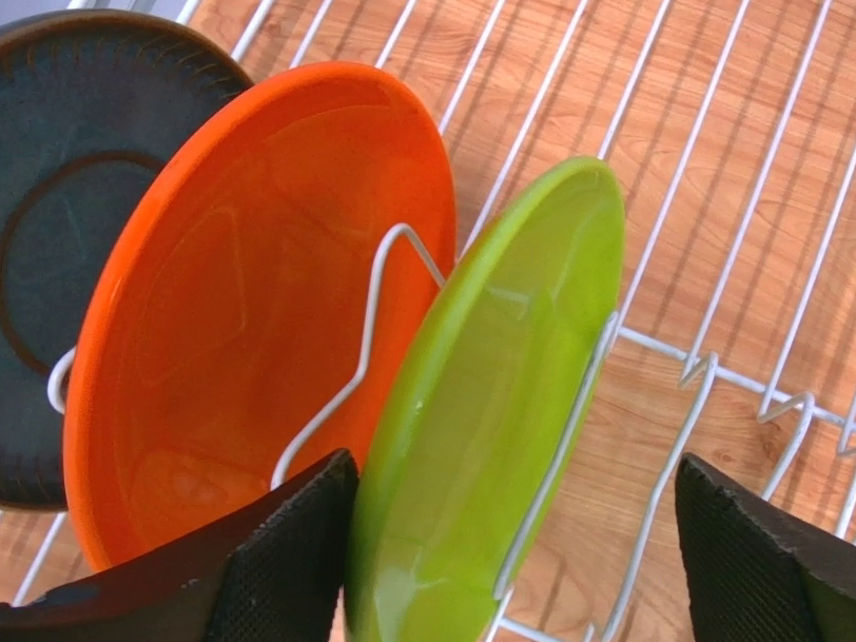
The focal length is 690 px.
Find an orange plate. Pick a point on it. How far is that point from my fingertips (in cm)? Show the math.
Where the fingertips would meet: pixel (514, 471), depth ~ 14.9 cm
Orange plate: pixel (219, 338), depth ~ 15.6 cm
Forward = object depth - fingertip depth = 15.6 - 14.9 = 0.7 cm
Right of the fingertips ~ -6.7 cm
Down from the fingertips ~ -2.9 cm
Distance = sqrt(forward**2 + right**2 + down**2) = sqrt(0.7**2 + (-6.7)**2 + (-2.9)**2) = 7.3 cm
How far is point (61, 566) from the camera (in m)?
0.247
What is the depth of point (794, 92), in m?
0.294
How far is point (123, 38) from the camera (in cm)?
16.5
